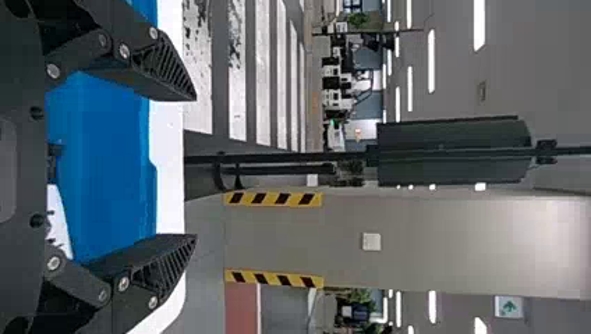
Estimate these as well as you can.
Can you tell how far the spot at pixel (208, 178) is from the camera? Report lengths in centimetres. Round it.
221 centimetres

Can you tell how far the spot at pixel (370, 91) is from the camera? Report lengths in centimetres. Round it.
980 centimetres

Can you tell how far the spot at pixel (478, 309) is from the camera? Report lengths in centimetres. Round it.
350 centimetres

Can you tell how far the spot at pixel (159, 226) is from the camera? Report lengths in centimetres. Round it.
45 centimetres

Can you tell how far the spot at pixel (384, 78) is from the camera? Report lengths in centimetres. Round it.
974 centimetres

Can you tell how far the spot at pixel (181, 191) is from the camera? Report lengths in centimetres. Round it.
52 centimetres

